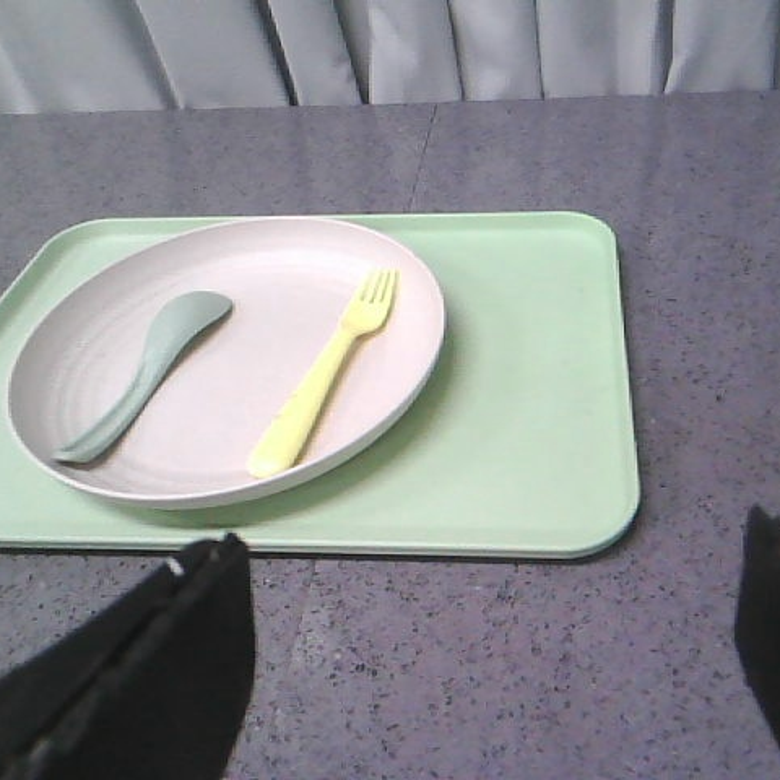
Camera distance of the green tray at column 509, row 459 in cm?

38.4 centimeters

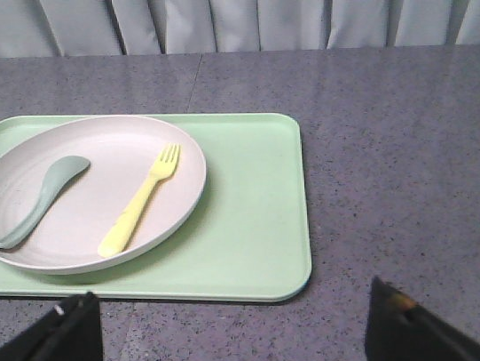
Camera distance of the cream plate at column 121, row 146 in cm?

49.9 centimeters

